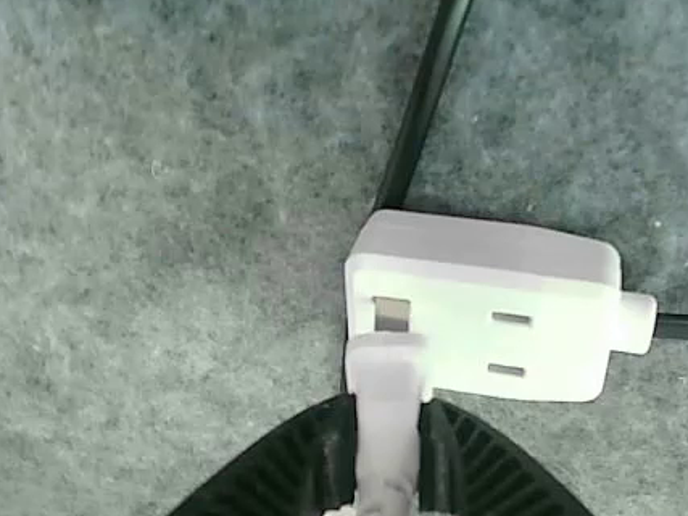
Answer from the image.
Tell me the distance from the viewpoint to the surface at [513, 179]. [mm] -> 140 mm
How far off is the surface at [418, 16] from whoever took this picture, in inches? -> 5.3 in
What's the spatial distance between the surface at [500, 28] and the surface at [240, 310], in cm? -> 8.5 cm
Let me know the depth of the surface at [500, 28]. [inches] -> 5.2 in
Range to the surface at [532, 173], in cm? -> 13.9 cm
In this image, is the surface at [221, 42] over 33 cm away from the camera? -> no
